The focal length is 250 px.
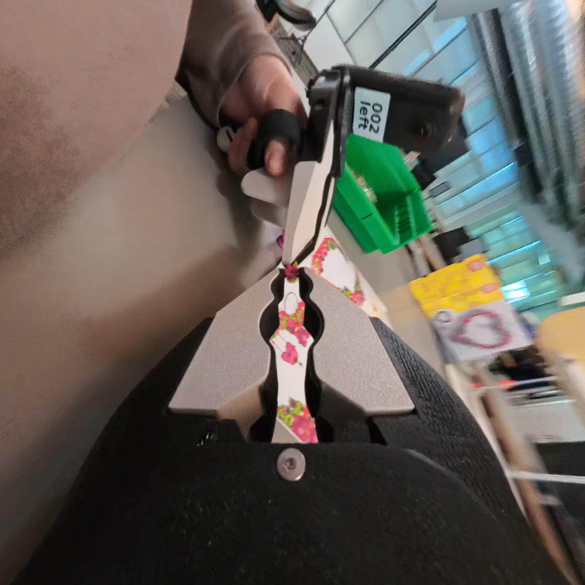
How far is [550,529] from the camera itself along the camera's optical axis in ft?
3.426

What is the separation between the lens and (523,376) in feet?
15.476

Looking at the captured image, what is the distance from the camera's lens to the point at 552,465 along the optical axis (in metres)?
1.833

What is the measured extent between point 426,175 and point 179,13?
2.643 m

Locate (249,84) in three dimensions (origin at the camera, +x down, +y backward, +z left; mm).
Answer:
(-152, -182, 31)

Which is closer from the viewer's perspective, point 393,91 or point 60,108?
point 60,108

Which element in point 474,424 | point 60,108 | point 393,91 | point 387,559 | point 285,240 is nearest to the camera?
point 387,559

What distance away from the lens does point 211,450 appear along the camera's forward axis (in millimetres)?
52

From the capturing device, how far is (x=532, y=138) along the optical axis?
473.5 centimetres

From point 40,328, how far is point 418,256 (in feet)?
2.899

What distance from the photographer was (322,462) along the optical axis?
50mm

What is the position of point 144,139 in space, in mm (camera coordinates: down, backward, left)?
(-101, -165, 97)

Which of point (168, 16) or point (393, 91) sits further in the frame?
point (393, 91)

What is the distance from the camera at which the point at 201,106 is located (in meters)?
0.213

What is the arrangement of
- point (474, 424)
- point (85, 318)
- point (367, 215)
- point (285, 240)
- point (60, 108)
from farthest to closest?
point (367, 215)
point (285, 240)
point (85, 318)
point (60, 108)
point (474, 424)

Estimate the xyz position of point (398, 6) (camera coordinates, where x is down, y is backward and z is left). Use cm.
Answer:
(-482.3, -417.6, -180.6)

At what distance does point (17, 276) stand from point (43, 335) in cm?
2.5

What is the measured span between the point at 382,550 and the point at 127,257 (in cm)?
14.3

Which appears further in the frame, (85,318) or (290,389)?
(290,389)

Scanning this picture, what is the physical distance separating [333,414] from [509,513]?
1.51 inches

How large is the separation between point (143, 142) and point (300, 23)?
378mm

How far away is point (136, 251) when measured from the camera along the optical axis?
0.131m

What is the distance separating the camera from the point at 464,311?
0.519 m
